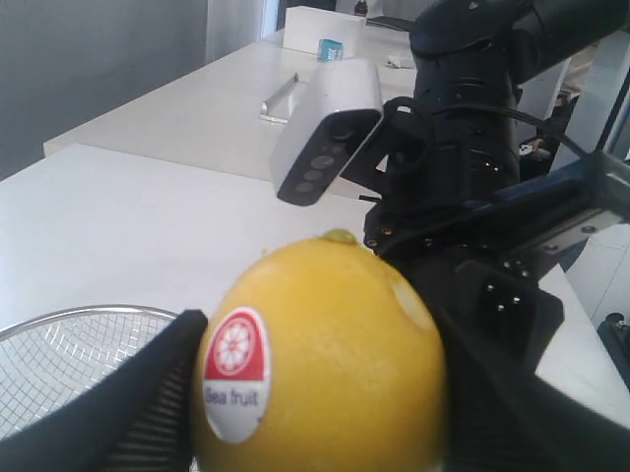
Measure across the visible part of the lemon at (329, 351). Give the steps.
Physical size ~ 4.9 cm
Opposite edges: (199, 351), (442, 351)
Apparent size = 442 - 199 = 243 px
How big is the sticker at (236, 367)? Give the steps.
Physical size ~ 2.3 cm
Opposite edges: (236, 310), (236, 442)
Apparent size = 442 - 310 = 132 px
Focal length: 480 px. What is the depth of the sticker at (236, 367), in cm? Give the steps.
Distance from the camera = focal length * physical size / apparent size = 480 * 2.3 / 132 = 8.4 cm
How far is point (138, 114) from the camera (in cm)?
103.3
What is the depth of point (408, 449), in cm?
8.5
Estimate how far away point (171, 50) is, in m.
1.667
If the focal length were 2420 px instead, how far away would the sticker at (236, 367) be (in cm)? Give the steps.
Distance from the camera = focal length * physical size / apparent size = 2420 * 2.3 / 132 = 42.2 cm
